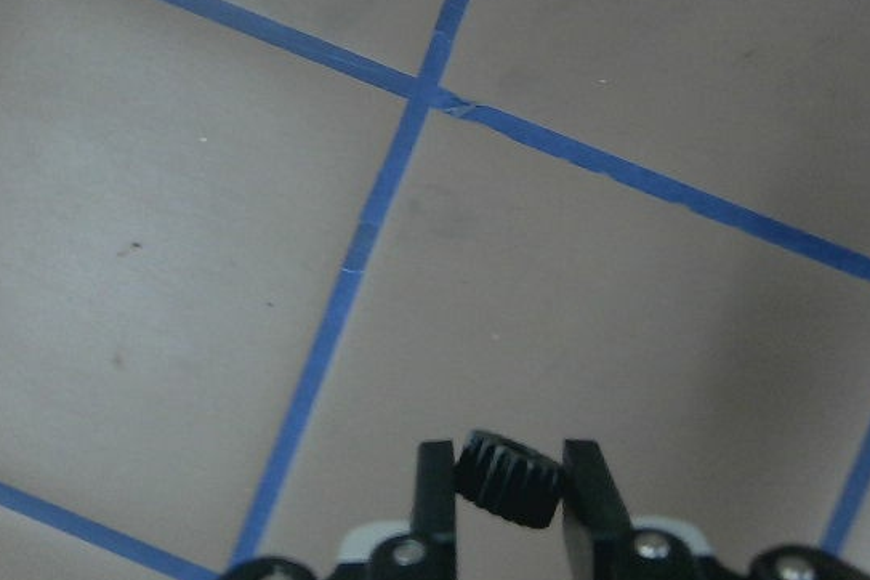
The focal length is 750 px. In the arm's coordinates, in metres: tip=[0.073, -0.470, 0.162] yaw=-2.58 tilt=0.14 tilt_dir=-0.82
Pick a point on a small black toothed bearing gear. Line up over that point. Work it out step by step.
Small black toothed bearing gear: pixel (510, 476)
Spot straight below the gripper: (508, 487)
Offset right in the image ≈ 0.001 m
Offset up in the image ≈ 0.007 m
Image right, in the arm's axes = (cos(yaw), sin(yaw)) = (cos(-2.58), sin(-2.58)) = (-0.846, -0.533)
Image up, in the arm's axes = (-sin(yaw), cos(yaw)) = (0.533, -0.846)
Move = offset right × image right + offset up × image up = 0.001 × (-0.846, -0.533) + 0.007 × (0.533, -0.846) = (0.003, -0.006) m
Goal = tip + move = (0.073, -0.470) + (0.003, -0.006) = (0.076, -0.476) m
Length of the move = √(0.003² + (-0.006)²) = 0.007 m
Lined up to begin with (within 0.02 m)? 0.007 < 0.02, so yes
